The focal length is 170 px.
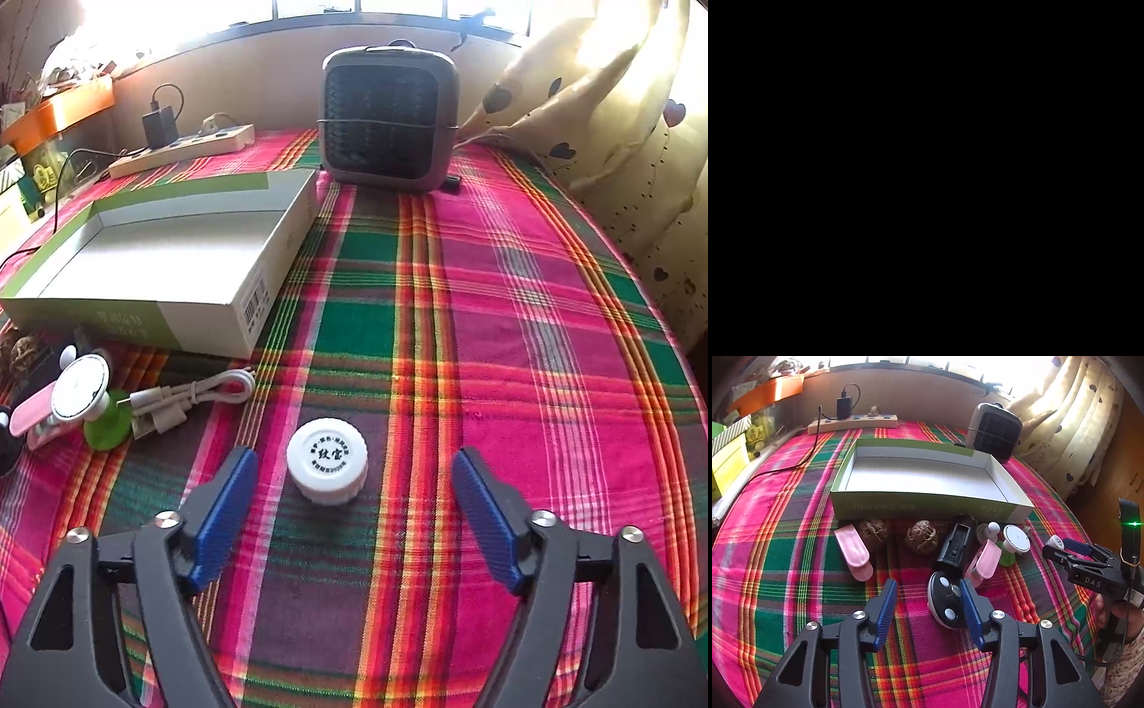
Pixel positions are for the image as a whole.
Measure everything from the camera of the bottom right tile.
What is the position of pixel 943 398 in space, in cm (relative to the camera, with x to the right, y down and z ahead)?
(5.5, -49.8, 43.0)

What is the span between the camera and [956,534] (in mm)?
147

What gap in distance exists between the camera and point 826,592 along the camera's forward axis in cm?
11.1

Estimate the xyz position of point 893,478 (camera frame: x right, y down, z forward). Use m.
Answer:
(-0.046, -0.082, 0.210)

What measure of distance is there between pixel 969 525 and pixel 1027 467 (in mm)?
452

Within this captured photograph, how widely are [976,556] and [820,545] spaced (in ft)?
0.490

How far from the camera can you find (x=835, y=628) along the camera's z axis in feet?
0.218

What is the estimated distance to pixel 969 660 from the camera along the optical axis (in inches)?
3.99

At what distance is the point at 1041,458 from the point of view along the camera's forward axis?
0.593m

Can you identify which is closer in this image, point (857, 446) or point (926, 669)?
point (926, 669)

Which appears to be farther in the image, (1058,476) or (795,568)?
(1058,476)

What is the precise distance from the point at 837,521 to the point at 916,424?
1.465 feet

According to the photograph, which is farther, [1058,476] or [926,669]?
[1058,476]

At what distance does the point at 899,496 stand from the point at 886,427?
0.351 meters

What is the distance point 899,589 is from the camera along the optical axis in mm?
128

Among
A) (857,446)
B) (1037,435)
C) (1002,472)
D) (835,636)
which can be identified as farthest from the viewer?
(1037,435)

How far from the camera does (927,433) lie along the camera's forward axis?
15.15 inches

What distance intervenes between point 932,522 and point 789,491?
0.202 metres

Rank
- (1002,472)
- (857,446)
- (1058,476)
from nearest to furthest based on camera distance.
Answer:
(857,446), (1002,472), (1058,476)

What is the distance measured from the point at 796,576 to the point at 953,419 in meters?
0.651

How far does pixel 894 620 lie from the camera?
11.2cm

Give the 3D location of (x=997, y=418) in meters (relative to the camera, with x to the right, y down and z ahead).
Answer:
(0.146, -0.254, 0.257)

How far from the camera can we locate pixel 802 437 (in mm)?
281
